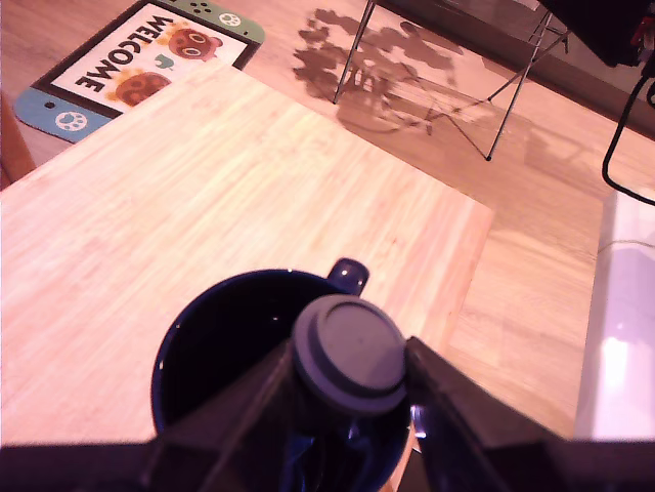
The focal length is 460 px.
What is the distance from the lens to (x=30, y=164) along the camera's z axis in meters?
0.451

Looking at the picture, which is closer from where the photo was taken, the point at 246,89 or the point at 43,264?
the point at 43,264

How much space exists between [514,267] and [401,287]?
1.199 metres

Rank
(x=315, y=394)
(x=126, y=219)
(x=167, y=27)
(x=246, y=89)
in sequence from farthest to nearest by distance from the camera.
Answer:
(x=167, y=27)
(x=246, y=89)
(x=126, y=219)
(x=315, y=394)

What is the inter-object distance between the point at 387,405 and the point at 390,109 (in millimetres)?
1682

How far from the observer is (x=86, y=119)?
1245 millimetres

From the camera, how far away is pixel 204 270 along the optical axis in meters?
0.267

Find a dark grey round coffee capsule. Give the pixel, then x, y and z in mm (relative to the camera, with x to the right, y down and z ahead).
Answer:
[351, 349], at (5, 26, 121)

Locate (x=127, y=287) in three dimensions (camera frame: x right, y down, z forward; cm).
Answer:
(-10.9, 2.0, 24.9)

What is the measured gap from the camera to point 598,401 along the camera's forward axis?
303 millimetres

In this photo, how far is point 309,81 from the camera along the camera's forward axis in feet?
5.452

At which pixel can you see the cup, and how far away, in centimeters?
(215, 313), 16.1 centimeters

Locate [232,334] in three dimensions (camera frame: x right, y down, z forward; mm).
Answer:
(-38, 32, 177)

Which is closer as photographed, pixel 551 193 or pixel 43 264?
pixel 43 264

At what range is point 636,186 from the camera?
6.008 ft

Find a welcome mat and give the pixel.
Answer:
(144, 57)

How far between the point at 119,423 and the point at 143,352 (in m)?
0.035

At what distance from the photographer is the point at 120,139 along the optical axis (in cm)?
30.8

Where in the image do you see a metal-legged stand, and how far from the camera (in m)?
(505, 124), 1.727 m

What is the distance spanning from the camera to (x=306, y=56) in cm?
174.9

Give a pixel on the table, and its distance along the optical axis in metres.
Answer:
(205, 206), 0.294 metres

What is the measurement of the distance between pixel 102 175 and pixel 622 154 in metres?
2.189
